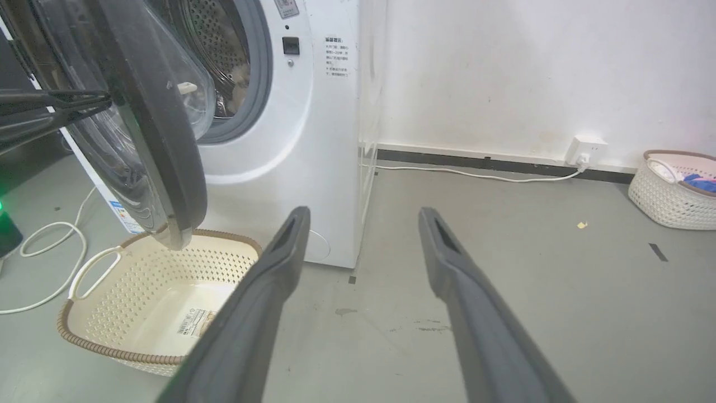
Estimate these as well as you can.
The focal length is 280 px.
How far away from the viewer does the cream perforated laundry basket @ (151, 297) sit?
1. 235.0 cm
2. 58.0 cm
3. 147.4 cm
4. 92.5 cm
2. 58.0 cm
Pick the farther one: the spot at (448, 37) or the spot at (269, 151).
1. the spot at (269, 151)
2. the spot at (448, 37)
2. the spot at (448, 37)
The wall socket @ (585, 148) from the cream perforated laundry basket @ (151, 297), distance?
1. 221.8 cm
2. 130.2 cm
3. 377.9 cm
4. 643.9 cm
2. 130.2 cm
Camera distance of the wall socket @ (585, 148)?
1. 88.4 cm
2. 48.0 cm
1. 88.4 cm
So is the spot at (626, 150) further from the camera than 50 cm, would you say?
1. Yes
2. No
1. Yes
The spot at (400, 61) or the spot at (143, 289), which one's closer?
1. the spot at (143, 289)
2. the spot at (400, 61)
1. the spot at (143, 289)
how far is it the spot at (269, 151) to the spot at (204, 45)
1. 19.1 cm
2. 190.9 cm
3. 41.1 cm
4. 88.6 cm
1. 19.1 cm
